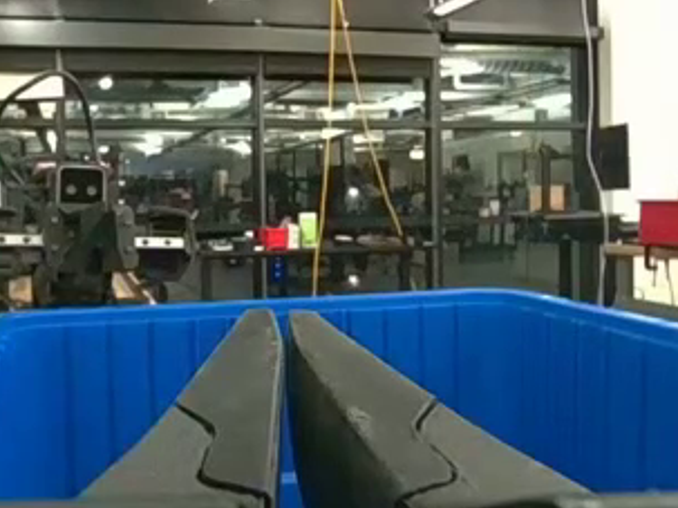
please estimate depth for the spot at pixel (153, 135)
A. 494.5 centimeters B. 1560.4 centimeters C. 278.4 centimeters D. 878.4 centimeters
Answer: A. 494.5 centimeters
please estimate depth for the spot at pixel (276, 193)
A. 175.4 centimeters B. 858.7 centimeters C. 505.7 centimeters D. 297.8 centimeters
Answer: C. 505.7 centimeters
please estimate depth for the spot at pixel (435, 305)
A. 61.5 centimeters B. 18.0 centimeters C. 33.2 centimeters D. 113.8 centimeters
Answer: A. 61.5 centimeters
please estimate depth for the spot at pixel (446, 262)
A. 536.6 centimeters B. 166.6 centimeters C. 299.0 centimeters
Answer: A. 536.6 centimeters
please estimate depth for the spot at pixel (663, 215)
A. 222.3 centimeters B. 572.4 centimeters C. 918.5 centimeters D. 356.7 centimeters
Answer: D. 356.7 centimeters
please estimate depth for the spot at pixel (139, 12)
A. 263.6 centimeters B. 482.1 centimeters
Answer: B. 482.1 centimeters
